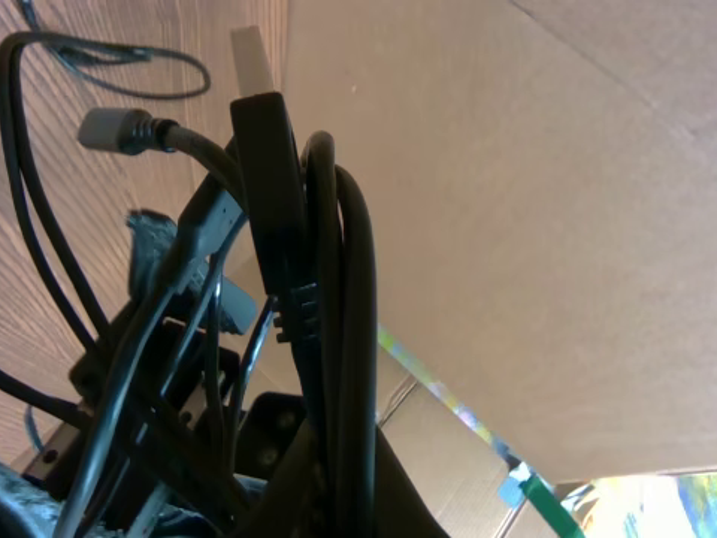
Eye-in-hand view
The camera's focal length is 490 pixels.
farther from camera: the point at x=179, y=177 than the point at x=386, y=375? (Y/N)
N

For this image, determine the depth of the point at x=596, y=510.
about 39.0 inches

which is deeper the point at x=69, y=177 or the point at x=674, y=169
the point at x=69, y=177

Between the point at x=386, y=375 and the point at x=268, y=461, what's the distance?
about 32.5 inches

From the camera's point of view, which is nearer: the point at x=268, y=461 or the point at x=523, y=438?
the point at x=268, y=461

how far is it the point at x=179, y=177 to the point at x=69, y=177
about 6.6 inches

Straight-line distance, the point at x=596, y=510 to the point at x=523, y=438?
about 10.4 inches

